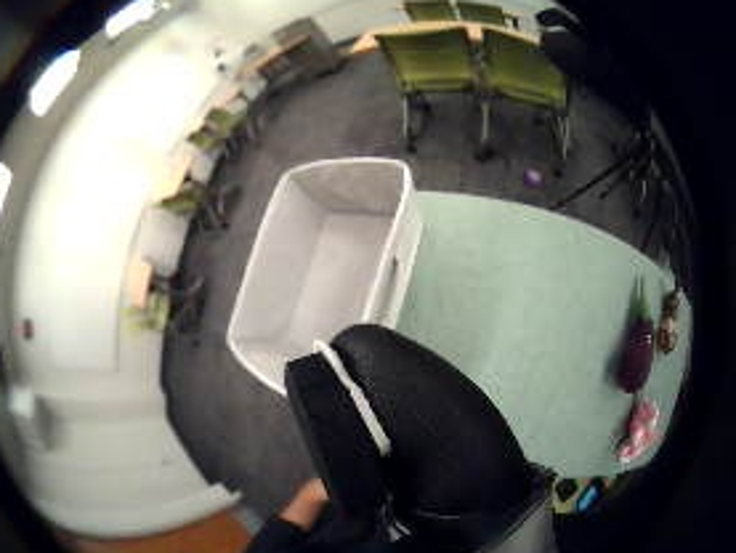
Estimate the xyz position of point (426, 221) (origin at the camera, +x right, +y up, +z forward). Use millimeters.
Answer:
(114, 102, 395)

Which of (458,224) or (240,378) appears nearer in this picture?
(458,224)

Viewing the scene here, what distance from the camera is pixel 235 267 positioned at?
153.0cm

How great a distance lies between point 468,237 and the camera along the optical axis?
1.212 feet

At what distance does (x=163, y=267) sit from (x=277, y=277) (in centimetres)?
248.7

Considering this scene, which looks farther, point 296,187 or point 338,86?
point 338,86

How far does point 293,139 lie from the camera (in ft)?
5.37

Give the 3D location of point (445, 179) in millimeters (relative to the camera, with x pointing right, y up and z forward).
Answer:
(472, 549, 1144)

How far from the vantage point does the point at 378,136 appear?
4.425ft

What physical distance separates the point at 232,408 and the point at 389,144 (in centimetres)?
238.6

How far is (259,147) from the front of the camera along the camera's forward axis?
5.895 feet

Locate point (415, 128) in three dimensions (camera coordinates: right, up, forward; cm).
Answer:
(38.9, 99.8, 125.9)

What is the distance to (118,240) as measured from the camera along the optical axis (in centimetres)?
106.8

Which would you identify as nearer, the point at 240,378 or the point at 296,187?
the point at 296,187

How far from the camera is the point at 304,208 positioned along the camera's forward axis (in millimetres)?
386

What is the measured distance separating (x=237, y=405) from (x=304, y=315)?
1.56 meters

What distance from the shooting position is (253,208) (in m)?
1.60

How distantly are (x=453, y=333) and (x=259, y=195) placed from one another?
188.3 cm

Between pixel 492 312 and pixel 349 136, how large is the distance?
1617 mm

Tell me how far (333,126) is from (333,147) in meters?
0.27

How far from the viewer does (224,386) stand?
133.5 centimetres
